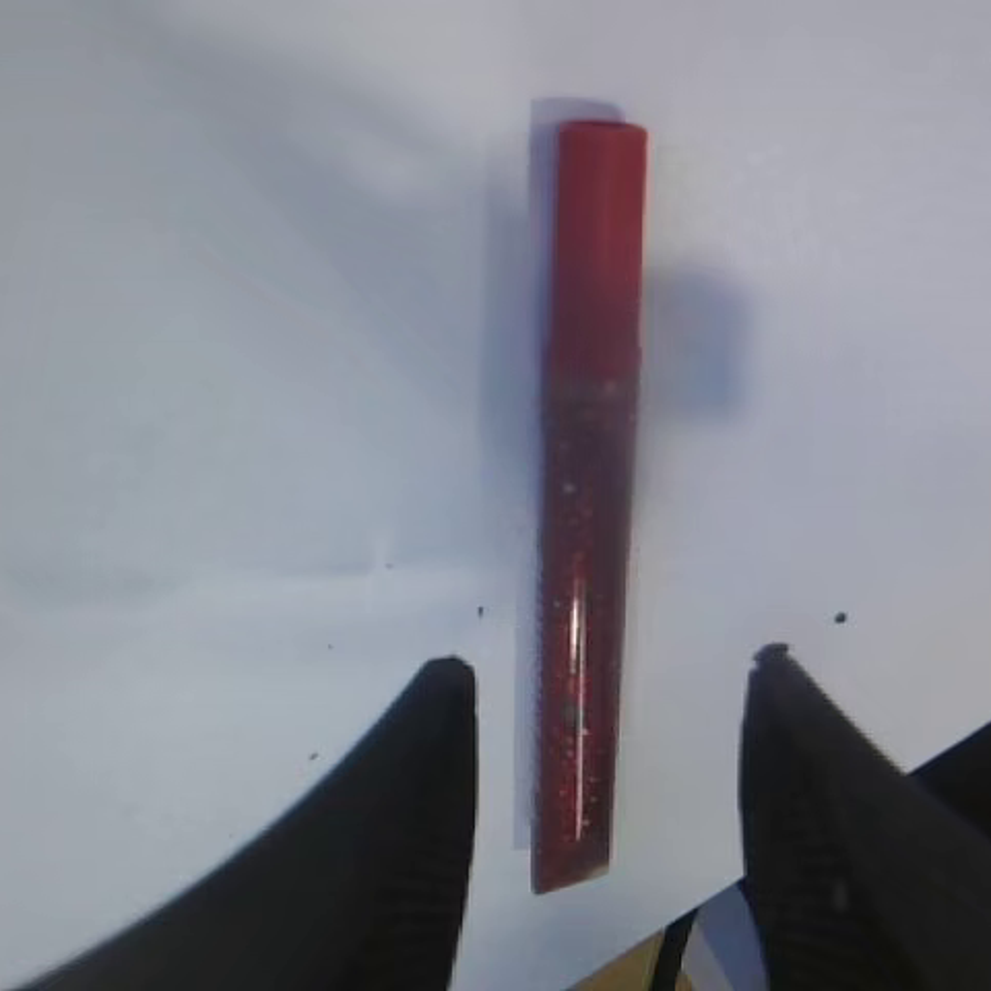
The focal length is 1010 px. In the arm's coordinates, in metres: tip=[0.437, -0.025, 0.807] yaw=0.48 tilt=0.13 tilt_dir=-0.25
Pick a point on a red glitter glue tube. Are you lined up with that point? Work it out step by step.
Red glitter glue tube: at (585, 496)
Spot straight below the gripper: (589, 582)
Error right in the image ≈ -0.001 m
Error up in the image ≈ 0.014 m
Image right, in the arm's axes = (cos(yaw), sin(yaw)) = (cos(0.48), sin(0.48)) = (0.887, 0.462)
Image up, in the arm's axes = (-sin(yaw), cos(yaw)) = (-0.462, 0.887)
Move = error right × image right + error up × image up = -0.001 × (0.887, 0.462) + 0.014 × (-0.462, 0.887) = (-0.007, 0.012) m
Target = tip + move = (0.437, -0.025) + (-0.007, 0.012) = (0.430, -0.013) m
Length of the move = √((-0.007)² + 0.012²) = 0.014 m
Lined up (within 0.02 m)? 0.014 < 0.02, so yes
